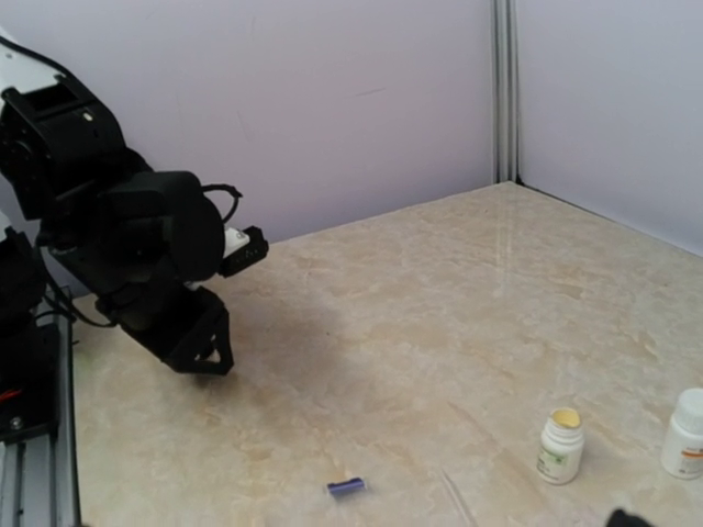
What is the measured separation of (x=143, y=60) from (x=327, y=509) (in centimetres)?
57.6

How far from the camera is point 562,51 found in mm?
781

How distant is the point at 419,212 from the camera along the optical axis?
0.833m

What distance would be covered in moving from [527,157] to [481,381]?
1.904 ft

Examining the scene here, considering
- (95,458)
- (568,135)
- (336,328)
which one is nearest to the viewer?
(95,458)

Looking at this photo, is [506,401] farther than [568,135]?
No

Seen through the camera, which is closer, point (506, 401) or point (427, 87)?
point (506, 401)

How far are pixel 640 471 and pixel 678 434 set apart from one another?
0.134 ft

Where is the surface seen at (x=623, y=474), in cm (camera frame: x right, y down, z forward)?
(19.3, 14.7, 35.3)

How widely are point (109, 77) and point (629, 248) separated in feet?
2.257

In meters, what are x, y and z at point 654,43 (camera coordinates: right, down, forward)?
(0.393, -0.281, 0.634)

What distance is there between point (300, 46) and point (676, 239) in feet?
1.894

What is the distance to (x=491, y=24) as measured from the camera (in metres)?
0.865

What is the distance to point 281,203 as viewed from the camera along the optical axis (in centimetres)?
82.3

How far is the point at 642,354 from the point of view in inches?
18.45

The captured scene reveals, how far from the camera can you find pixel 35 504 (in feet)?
1.222

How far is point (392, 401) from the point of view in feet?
1.496

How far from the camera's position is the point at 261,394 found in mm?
479

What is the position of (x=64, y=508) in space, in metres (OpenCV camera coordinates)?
(-0.208, 0.181, 0.369)

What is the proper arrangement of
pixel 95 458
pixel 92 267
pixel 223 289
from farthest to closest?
pixel 223 289
pixel 95 458
pixel 92 267

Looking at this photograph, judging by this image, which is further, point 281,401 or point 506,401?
point 281,401

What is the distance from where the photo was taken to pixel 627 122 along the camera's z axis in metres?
0.711

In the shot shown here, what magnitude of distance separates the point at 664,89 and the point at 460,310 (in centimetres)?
40.2
